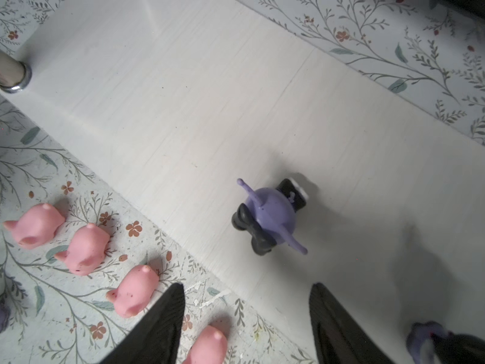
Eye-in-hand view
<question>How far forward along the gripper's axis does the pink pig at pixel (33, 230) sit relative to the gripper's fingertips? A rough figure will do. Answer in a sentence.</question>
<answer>The gripper's remaining advance to be level with the pink pig at pixel (33, 230) is 10 cm.</answer>
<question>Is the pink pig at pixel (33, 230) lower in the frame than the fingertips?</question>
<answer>No.</answer>
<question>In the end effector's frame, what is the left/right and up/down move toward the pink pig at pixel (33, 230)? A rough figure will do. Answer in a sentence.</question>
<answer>Aligning the claw with the pink pig at pixel (33, 230) in the gripper's own frame takes 21 cm left and 5 cm down.</answer>
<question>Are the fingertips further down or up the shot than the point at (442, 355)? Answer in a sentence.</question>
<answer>The fingertips are further up in the shot.</answer>
